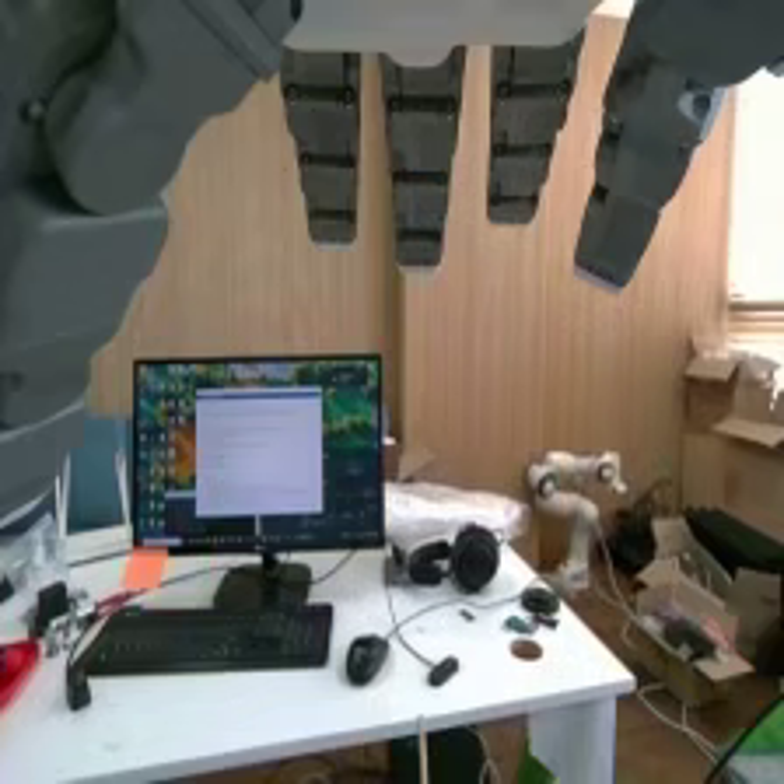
Q: Where in the image do you see the white desk, and how far from the camera (in millimetres)?
A: (491, 701), 765 mm
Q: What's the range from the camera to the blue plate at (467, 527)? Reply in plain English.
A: I can't answer that: there isn't a blue plate in the photo.
Q: Length of the monitor at (260, 460)? Reply in plain English.
A: Roughly 531 mm.
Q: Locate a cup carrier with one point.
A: This photo doesn't show any cup carrier.
